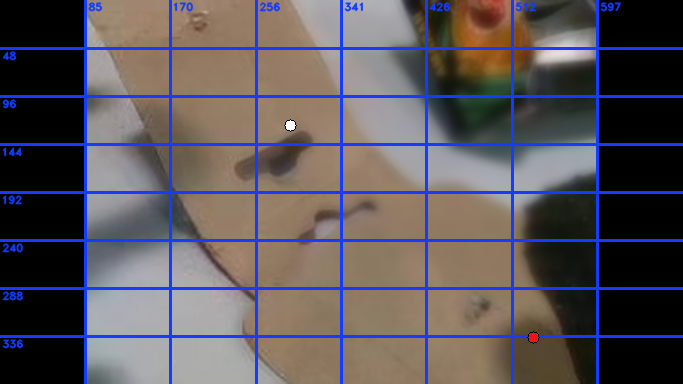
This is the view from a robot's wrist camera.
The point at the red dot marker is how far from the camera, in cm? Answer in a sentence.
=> The depth of the point at the red dot marker is 13.5cm.
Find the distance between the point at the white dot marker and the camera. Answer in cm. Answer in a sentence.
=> By my estimate, the point at the white dot marker is 16.7cm from the camera.
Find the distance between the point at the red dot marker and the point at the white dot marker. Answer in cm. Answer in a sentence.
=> The estimated distance from the point at the white dot marker to the point at the red dot marker is 6.8cm.
